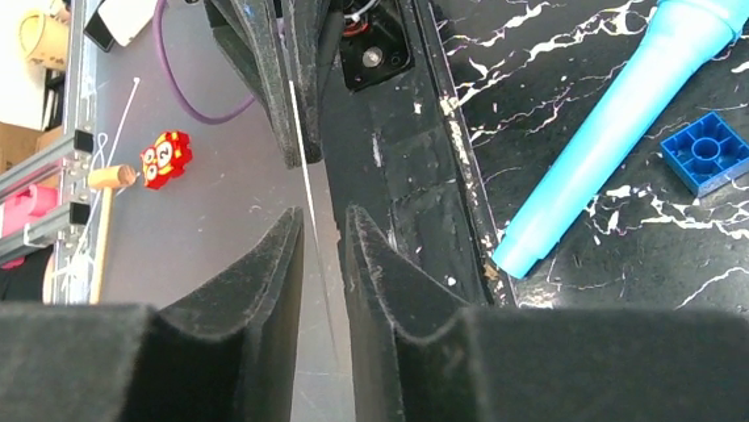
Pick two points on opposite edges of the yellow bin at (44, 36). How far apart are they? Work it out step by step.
Actual span ≈ 22.2 cm
Opposite edges: (39, 64), (48, 16)
Span in the image = sqrt((48 - 39)^2 + (64 - 16)^2) = 49 px
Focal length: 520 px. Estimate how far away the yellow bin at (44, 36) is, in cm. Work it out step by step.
Depth = focal length * actual span / span in the image = 520 * 22.2 / 49 = 235.6 cm
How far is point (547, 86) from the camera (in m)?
0.39
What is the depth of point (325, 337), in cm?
44.3
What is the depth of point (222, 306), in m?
0.08
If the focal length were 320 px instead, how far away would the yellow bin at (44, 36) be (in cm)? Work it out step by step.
Depth = focal length * actual span / span in the image = 320 * 22.2 / 49 = 145.0 cm
